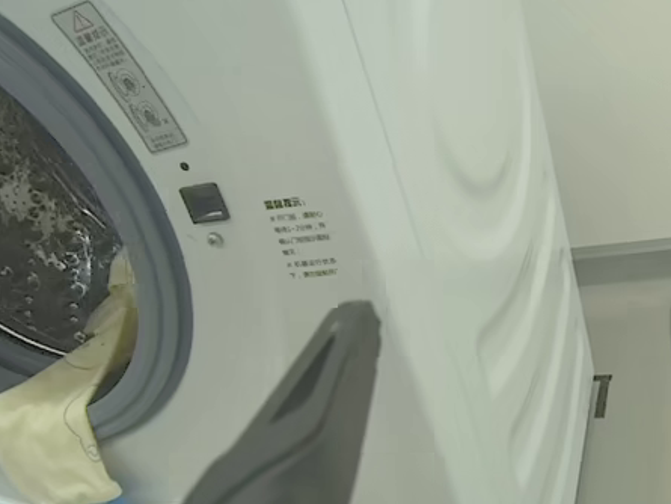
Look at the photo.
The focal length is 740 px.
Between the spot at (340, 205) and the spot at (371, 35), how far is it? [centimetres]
9.6 cm
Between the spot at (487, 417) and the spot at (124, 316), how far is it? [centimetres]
28.4 cm
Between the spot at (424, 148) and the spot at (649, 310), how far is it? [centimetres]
69.5 cm
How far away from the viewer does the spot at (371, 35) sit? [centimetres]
40.1 cm
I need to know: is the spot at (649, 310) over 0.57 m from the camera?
yes
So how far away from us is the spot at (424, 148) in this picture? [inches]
17.7 in
